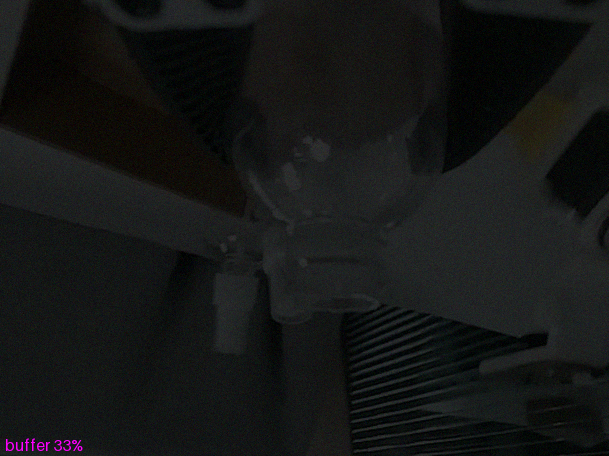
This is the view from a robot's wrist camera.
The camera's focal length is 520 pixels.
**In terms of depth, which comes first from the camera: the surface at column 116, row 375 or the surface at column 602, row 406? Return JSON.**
{"estimate": "surface at column 116, row 375"}

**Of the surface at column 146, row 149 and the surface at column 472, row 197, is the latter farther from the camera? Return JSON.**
{"estimate": true}

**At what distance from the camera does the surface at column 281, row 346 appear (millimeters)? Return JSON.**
{"estimate_mm": 543}

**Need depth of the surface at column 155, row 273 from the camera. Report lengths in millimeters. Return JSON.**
{"estimate_mm": 512}

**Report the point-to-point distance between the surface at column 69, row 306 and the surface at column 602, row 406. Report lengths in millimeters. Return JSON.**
{"estimate_mm": 743}

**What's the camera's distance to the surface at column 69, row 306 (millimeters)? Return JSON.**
{"estimate_mm": 453}

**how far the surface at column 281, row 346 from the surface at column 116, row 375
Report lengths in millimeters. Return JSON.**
{"estimate_mm": 170}

